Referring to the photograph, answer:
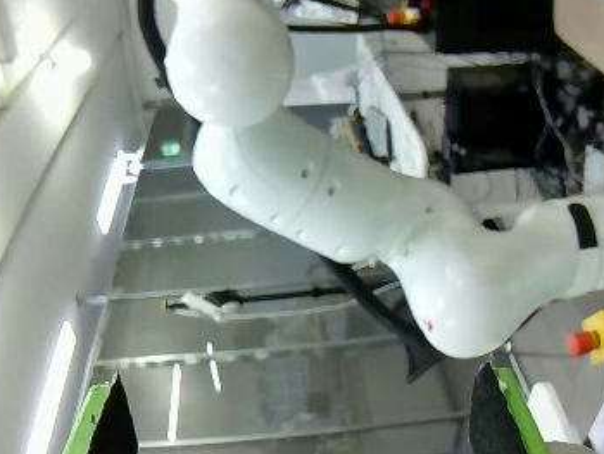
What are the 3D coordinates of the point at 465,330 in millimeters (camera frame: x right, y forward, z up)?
(168, 631, -105)

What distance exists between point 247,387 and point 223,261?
102.9cm

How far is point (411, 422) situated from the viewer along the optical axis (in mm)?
3121

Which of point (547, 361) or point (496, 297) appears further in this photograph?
point (547, 361)

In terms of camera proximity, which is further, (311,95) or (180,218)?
(180,218)

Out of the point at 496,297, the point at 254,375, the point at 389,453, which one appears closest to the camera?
the point at 496,297

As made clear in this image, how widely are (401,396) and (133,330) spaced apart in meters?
1.607

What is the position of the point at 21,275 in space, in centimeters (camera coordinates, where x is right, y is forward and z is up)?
(-138.0, 291.5, -24.2)

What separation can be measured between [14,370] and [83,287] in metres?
1.119

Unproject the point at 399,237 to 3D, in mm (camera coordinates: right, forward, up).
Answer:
(100, 643, -11)

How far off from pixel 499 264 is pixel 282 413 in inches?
109.13

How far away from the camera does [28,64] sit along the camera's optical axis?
323.7cm

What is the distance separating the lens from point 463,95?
102.52 inches

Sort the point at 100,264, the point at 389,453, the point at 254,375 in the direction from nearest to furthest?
1. the point at 389,453
2. the point at 254,375
3. the point at 100,264

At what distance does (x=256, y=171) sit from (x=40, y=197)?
3009mm

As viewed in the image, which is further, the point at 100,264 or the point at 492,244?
the point at 100,264

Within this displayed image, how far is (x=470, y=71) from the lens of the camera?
2683 mm

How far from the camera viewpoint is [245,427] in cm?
315.9

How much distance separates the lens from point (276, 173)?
0.580 metres

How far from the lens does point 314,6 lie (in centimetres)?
206.3

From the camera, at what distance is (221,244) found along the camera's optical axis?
4266 millimetres

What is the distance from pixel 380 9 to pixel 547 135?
1.109 m

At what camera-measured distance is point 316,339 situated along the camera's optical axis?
361.5cm
